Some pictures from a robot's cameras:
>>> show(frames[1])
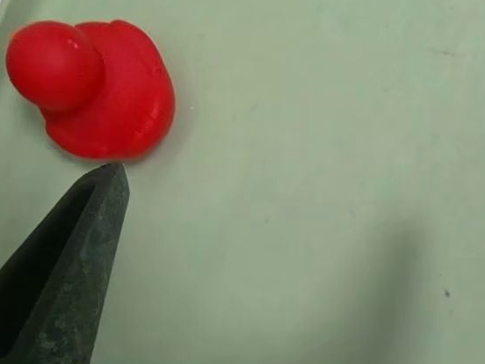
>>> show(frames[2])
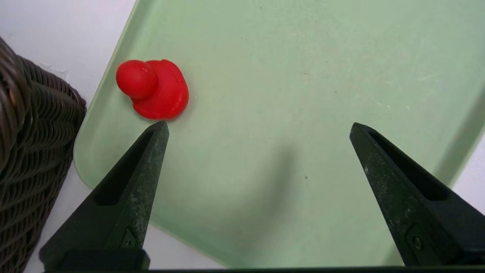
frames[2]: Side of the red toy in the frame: left.
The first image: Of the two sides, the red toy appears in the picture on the left.
